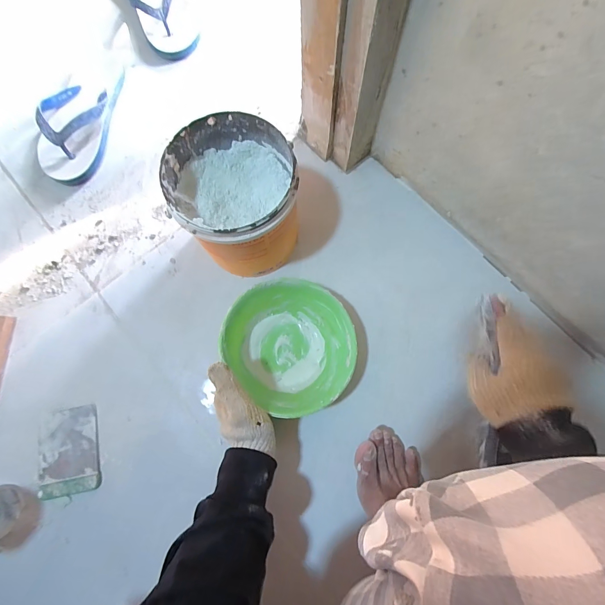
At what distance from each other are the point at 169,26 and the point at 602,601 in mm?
829

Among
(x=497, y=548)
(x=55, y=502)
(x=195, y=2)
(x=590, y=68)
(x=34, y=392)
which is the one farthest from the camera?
(x=195, y=2)

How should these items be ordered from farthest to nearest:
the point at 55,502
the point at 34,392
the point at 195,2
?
1. the point at 195,2
2. the point at 34,392
3. the point at 55,502

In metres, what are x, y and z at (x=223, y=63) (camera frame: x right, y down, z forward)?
(-0.141, -0.427, 0.582)

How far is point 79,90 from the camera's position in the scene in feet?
1.859

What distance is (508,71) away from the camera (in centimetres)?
30.4

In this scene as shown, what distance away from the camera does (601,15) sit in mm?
229

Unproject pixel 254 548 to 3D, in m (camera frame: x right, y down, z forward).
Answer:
(-0.046, 0.236, 0.313)

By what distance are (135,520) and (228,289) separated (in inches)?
14.39

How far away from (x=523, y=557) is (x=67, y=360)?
0.570m

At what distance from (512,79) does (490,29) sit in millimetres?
48

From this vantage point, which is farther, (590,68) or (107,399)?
(107,399)

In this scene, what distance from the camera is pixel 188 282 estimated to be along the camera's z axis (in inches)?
19.93

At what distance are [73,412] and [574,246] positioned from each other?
2.247 ft

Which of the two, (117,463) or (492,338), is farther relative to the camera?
(117,463)

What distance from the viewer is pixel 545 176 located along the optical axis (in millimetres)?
343

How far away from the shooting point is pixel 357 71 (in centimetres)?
37.4

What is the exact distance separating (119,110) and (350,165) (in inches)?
16.13

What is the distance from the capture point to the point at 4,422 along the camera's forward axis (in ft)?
1.541

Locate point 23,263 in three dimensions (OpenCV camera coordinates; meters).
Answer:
(-0.434, -0.061, 0.508)

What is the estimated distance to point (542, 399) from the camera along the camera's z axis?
0.303 meters

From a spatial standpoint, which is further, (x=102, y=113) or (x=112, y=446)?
(x=102, y=113)

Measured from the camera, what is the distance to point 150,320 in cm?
49.0
